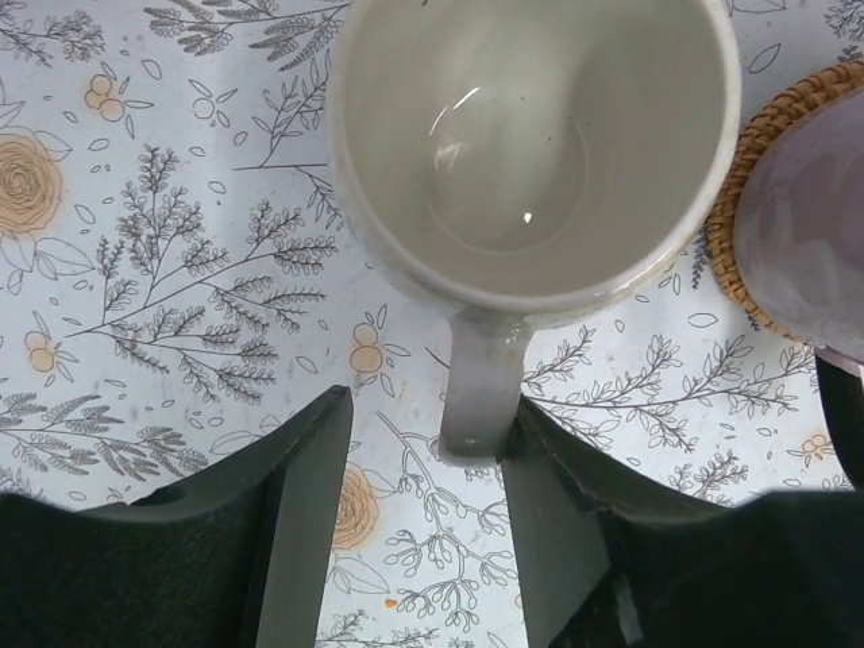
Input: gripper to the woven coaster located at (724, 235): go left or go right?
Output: Hmm, right.
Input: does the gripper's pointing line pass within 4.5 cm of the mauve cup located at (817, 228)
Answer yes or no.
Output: no
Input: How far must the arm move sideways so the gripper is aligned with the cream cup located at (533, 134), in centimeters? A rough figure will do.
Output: Roughly 3 cm to the right for the cream cup located at (533, 134).
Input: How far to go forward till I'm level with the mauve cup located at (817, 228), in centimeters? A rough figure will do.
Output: It's 2 cm.
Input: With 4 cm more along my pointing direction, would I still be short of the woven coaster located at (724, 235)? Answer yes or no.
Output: yes
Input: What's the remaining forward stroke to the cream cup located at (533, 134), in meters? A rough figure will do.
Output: Looks like 0.06 m.
